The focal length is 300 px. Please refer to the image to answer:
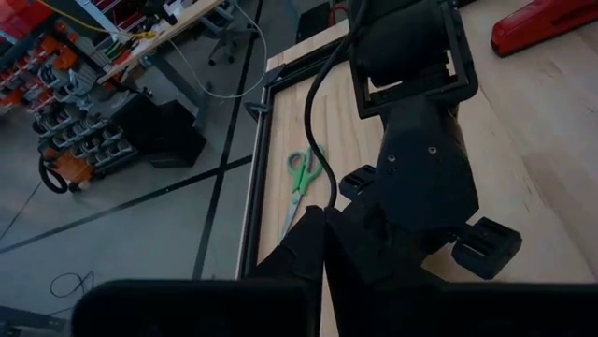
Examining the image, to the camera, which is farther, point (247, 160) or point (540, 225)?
point (247, 160)

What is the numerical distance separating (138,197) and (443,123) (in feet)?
9.352

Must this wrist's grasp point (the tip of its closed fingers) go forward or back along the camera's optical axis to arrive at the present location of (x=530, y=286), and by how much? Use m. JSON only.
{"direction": "back", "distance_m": 0.074}

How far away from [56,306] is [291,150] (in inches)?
104.66

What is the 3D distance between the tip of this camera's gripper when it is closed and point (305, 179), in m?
0.407

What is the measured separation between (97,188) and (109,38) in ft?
4.898

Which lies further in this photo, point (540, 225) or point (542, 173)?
point (542, 173)

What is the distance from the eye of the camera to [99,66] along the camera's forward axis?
2364 millimetres

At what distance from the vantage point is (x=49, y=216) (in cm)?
327.6

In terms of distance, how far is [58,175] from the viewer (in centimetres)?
313.2

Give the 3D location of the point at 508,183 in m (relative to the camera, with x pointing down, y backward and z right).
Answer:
(0.015, -0.358, 0.248)

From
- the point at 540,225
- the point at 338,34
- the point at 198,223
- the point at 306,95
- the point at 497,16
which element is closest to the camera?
the point at 540,225

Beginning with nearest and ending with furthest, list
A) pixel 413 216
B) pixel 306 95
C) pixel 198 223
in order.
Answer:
pixel 413 216 → pixel 306 95 → pixel 198 223

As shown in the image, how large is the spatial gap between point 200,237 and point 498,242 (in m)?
1.878

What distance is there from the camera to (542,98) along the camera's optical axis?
0.398m

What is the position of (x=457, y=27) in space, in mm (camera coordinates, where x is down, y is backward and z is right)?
(-101, -212, 110)

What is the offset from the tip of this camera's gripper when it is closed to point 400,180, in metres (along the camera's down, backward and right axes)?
(-0.013, -0.081, 0.053)

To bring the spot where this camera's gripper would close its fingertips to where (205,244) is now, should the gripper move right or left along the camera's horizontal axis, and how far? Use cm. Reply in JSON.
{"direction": "left", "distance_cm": 59.6}

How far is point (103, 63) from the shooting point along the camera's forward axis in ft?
7.783

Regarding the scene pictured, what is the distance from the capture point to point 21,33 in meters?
2.086

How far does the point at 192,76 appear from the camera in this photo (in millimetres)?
3293

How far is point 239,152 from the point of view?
2.238m

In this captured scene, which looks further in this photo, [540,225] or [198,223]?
[198,223]

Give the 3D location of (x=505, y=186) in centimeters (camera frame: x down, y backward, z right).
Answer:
(1.8, -35.8, 24.4)

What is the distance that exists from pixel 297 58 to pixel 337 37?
11.1 centimetres

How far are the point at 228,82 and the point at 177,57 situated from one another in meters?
1.214

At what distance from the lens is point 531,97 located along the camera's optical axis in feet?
1.335
